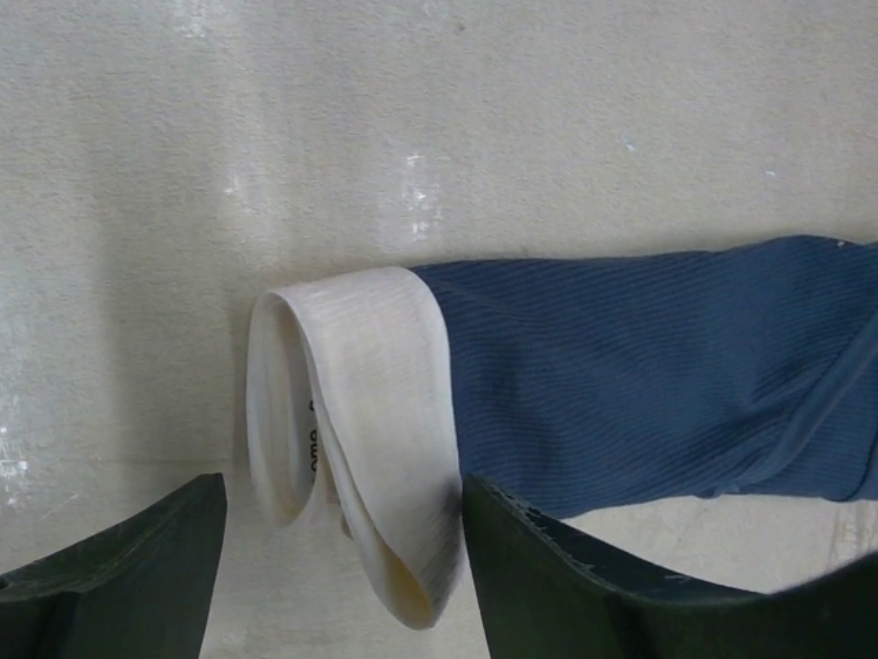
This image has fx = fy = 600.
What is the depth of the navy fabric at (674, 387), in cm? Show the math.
True size ≈ 7.2 cm
Edge pixels: (667, 255), (681, 495)
Apparent size = √((681 − 667)² + (495 − 255)²) = 240 px
Distance = focal length × true size ÷ apparent size = 600 × 7.2 ÷ 240 = 18.0 cm
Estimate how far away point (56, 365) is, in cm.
14.1
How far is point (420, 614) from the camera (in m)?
0.132
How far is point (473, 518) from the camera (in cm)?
12.2
